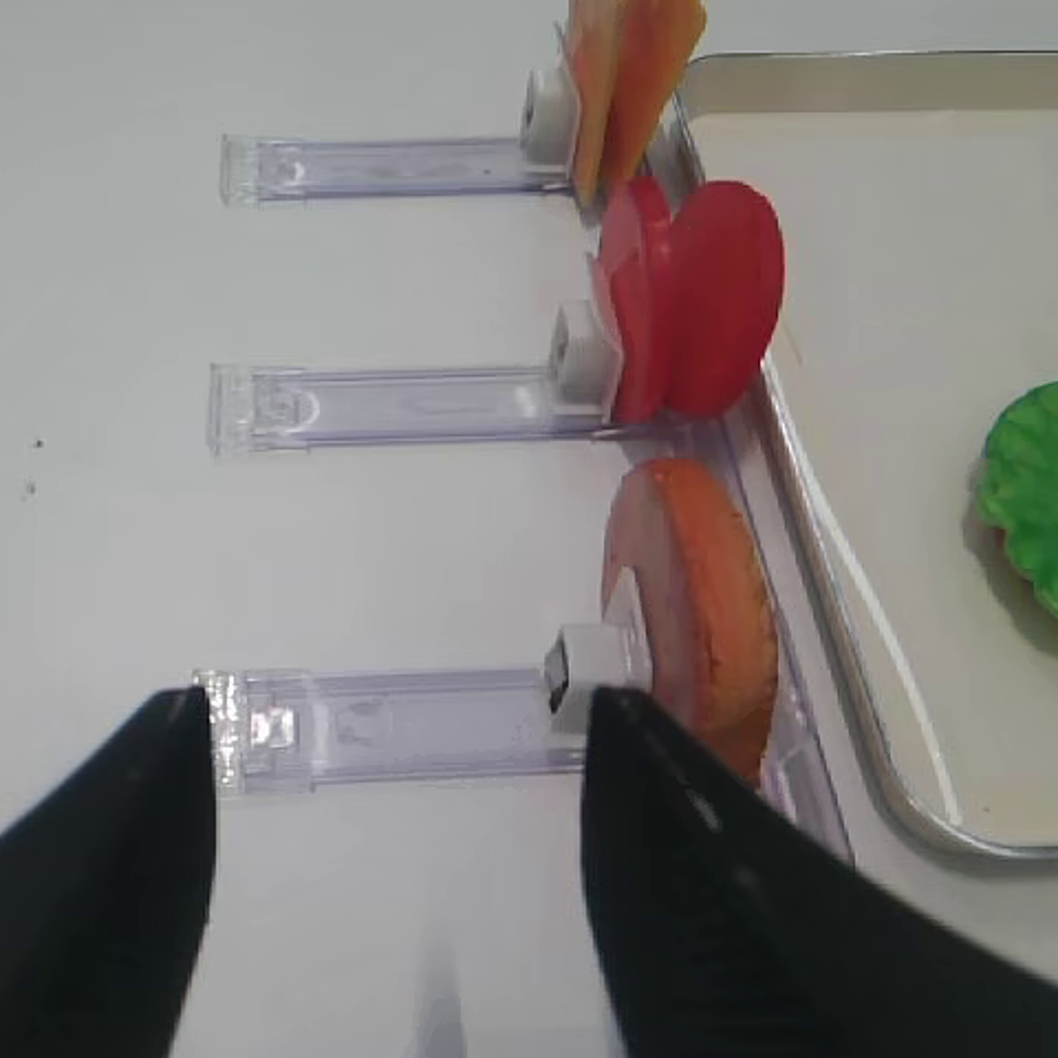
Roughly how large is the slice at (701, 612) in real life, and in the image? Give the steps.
Physical size ≈ 7.8 cm
Edge pixels: (630, 473), (766, 738)
Size in pixels = sqrt((766 - 630)^2 + (738 - 473)^2) = 298 px
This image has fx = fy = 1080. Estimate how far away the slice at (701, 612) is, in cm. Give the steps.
Distance = focal length * physical size / size in pixels = 1080 * 7.8 / 298 = 28.3 cm
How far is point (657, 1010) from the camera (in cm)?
9.4
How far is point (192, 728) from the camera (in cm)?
10.6
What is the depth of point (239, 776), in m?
0.320
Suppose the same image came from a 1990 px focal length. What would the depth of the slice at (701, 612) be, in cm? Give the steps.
Distance = focal length * physical size / size in pixels = 1990 * 7.8 / 298 = 52.1 cm
